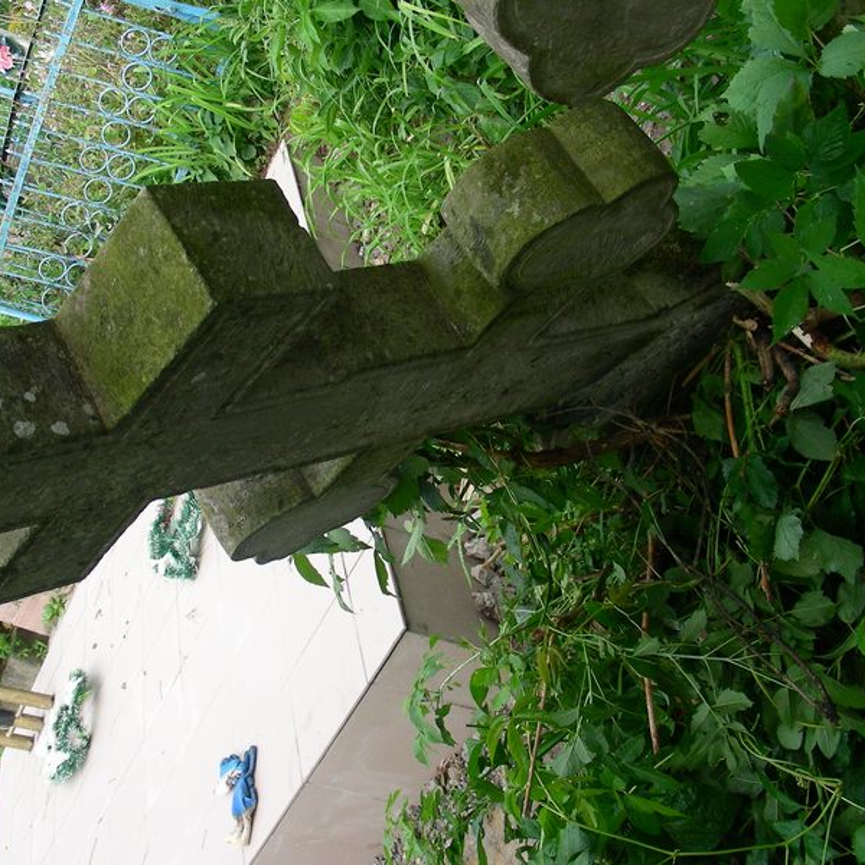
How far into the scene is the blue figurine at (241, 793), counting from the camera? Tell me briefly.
Seen from the camera, the blue figurine at (241, 793) lies at a depth of 365 cm.
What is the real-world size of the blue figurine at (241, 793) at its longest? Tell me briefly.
From one end to the other, the blue figurine at (241, 793) is roughly 21 cm.
